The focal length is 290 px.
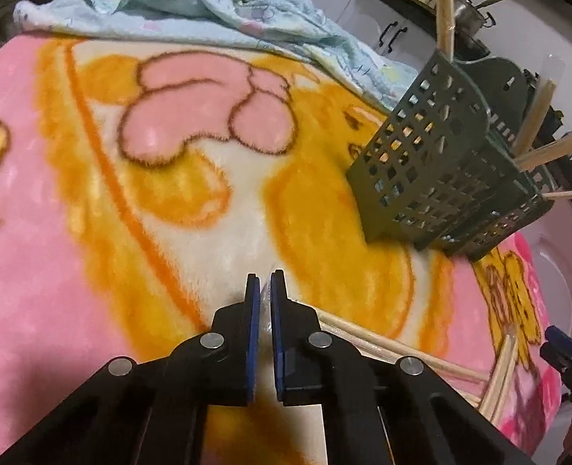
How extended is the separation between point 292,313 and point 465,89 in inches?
5.83

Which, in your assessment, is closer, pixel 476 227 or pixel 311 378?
pixel 311 378

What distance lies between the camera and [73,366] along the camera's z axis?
83 millimetres

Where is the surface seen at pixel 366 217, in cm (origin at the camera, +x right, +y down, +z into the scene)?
(5.7, -1.0, 20.2)

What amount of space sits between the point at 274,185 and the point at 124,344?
127 mm

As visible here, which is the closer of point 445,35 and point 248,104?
point 445,35

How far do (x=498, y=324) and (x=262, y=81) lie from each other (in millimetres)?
345

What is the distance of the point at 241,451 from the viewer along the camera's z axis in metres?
0.10

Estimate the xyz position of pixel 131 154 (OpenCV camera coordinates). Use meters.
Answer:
(-0.087, -0.044, 0.146)

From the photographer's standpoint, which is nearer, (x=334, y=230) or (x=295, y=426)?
(x=295, y=426)

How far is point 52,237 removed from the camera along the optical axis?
0.10 metres

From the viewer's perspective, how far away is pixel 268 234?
162mm

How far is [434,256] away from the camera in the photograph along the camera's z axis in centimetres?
23.1

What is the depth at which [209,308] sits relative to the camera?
0.412 feet

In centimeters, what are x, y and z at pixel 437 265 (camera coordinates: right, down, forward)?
(13.1, 2.9, 22.7)

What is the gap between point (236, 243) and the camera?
14.9 centimetres

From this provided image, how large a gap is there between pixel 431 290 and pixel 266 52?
301 millimetres

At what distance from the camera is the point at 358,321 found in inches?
6.28

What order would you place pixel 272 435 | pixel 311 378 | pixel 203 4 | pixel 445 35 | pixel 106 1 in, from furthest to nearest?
pixel 203 4
pixel 106 1
pixel 445 35
pixel 272 435
pixel 311 378

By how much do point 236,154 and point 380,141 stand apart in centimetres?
10.5

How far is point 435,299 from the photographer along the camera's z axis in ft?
0.67

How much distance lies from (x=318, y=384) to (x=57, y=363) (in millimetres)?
98

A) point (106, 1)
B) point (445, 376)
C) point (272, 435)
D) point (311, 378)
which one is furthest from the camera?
point (106, 1)
